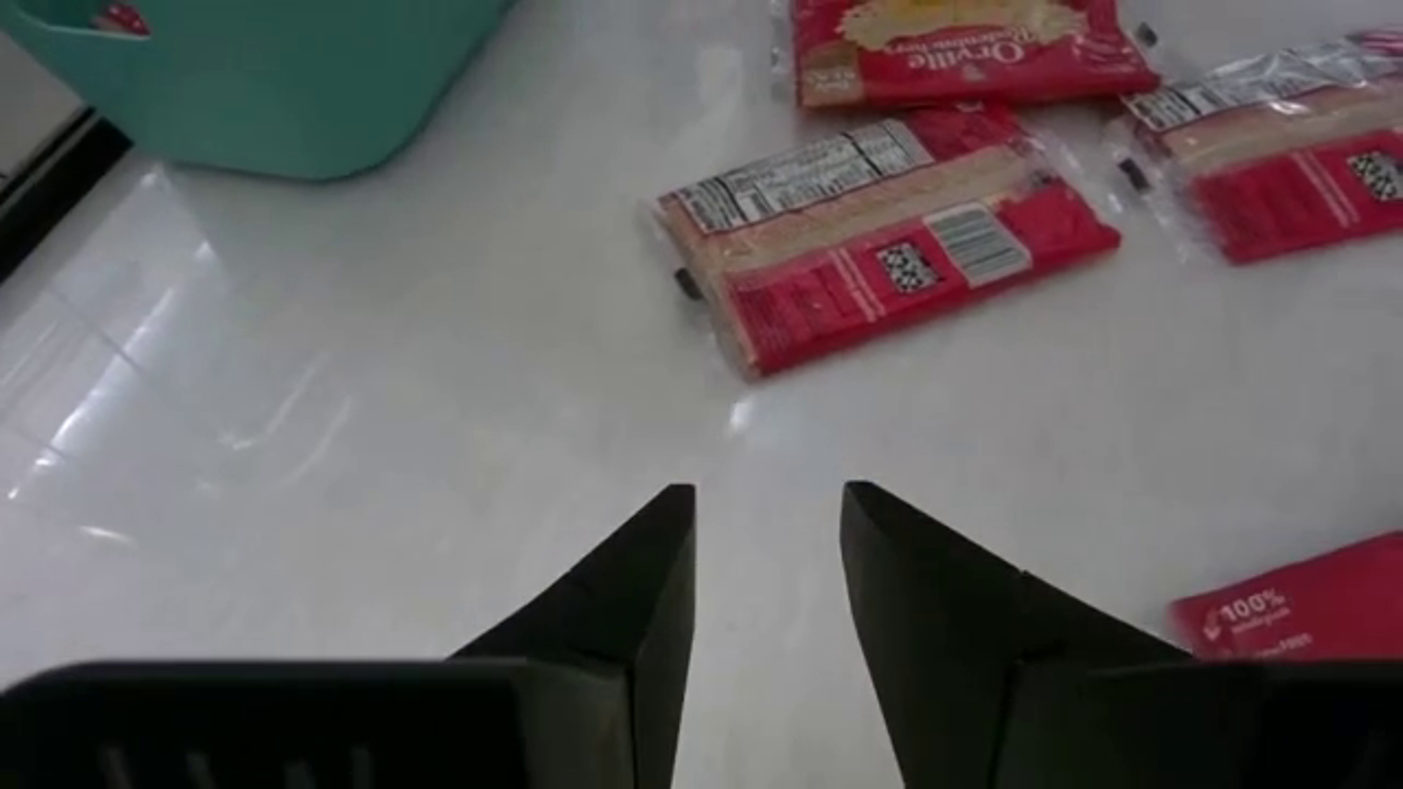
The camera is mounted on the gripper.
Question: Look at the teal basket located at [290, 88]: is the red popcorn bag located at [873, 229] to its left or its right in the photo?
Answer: right

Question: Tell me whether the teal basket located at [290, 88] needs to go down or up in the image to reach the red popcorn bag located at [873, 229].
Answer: down

